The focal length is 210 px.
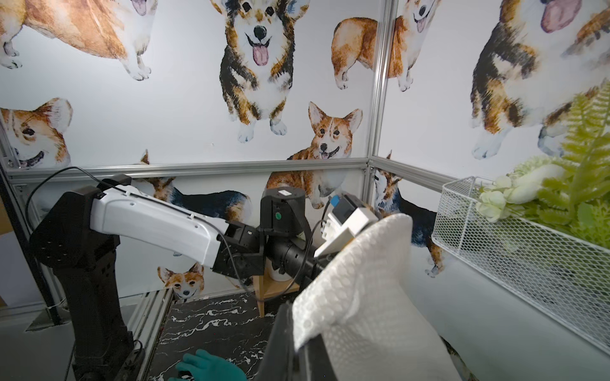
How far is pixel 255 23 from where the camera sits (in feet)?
1.94

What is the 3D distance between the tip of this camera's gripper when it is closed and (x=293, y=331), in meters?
0.02

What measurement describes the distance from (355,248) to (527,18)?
559mm

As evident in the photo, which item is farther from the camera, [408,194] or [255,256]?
[408,194]

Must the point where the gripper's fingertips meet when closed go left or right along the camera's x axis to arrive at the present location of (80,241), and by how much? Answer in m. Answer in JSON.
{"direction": "left", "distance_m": 0.323}

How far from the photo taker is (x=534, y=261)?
0.964 ft

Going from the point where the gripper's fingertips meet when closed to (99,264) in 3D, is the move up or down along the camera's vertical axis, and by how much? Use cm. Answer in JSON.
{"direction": "down", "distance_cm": 6.2}

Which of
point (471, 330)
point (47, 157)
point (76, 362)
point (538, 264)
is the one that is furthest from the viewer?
point (47, 157)

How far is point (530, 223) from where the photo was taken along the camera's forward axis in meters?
0.28

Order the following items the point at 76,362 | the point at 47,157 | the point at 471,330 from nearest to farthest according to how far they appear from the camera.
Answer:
1. the point at 76,362
2. the point at 471,330
3. the point at 47,157

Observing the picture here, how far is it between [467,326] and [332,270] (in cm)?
64.1

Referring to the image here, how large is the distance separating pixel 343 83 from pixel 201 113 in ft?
1.50

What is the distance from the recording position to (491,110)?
435mm

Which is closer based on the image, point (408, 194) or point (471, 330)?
point (471, 330)

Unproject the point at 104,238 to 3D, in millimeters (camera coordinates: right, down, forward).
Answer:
(-317, 70, 352)

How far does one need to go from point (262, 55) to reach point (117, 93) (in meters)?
0.39

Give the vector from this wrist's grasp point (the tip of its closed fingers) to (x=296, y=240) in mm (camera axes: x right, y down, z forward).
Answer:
(0, 21, 252)

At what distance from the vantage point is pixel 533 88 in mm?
373

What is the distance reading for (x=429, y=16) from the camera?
546 mm

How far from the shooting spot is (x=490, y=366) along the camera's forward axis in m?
0.47

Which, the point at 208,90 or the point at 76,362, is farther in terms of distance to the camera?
the point at 208,90

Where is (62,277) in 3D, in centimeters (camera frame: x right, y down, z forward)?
(-37.8, 12.6, 34.3)

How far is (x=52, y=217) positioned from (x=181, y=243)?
179 millimetres

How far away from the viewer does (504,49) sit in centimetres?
40.6

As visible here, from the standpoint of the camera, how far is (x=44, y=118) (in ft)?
1.75

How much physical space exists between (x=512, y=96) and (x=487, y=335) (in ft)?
1.54

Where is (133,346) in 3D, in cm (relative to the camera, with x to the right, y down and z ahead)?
(-38.1, 33.4, 49.8)
